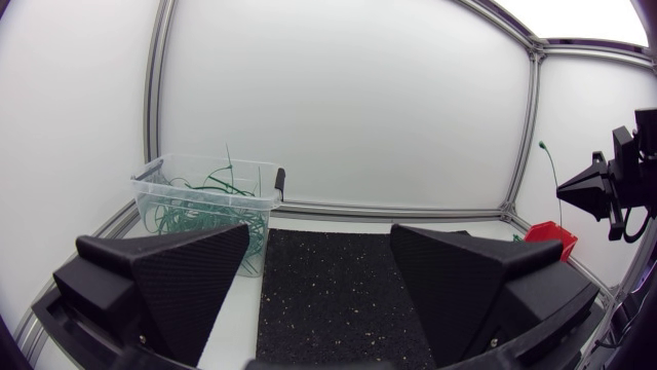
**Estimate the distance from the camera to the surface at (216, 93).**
Somewhere near 55.5 cm.

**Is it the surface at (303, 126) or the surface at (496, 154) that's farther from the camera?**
The surface at (496, 154) is more distant.

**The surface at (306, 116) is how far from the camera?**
60.3 cm or so.

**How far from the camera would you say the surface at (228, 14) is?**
Around 49.1 cm.

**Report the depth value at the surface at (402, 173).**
The depth is 68.4 cm.

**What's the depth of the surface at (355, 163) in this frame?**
65.8 cm.

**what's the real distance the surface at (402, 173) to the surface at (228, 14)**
Somewhere around 68.3 cm.

